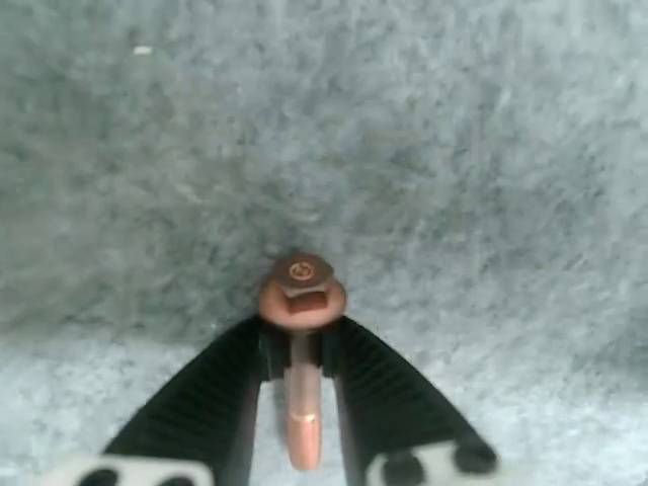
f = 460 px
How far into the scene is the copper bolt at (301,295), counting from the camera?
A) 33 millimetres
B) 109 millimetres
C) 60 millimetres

B)

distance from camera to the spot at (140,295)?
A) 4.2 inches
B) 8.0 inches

A)

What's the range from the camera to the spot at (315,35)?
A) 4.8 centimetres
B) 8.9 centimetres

B)

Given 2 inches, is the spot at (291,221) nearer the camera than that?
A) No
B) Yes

A)

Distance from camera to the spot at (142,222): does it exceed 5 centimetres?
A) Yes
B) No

A)

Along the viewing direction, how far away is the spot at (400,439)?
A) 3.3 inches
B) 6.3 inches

A)

